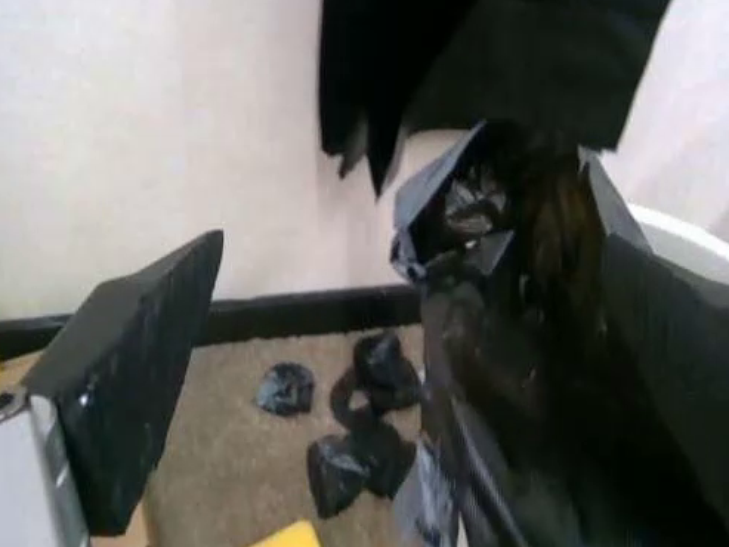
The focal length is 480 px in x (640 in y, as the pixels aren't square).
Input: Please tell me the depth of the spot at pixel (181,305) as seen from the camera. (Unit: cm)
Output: 10.3 cm
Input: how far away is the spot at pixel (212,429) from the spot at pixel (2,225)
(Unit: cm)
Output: 24.0 cm
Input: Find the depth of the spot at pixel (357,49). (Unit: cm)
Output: 35.7 cm
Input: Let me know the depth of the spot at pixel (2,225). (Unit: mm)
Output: 429 mm
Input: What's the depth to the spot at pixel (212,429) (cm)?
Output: 50.5 cm
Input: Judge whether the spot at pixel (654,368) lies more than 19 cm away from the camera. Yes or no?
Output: No
